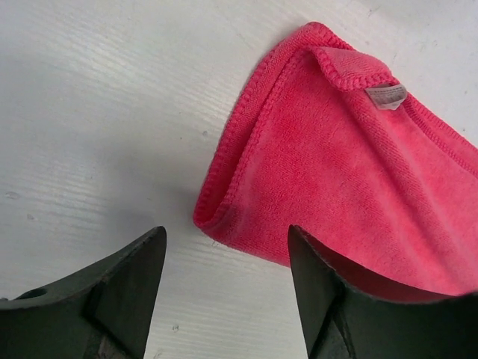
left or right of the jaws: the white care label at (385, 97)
right

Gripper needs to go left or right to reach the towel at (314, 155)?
right

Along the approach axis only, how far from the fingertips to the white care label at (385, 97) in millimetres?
57

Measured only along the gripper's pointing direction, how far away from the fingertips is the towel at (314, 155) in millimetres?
47

